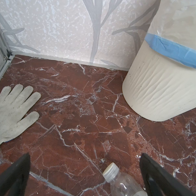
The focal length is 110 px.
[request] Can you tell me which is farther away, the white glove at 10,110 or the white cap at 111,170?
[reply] the white glove
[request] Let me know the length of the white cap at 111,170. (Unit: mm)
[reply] 40 millimetres
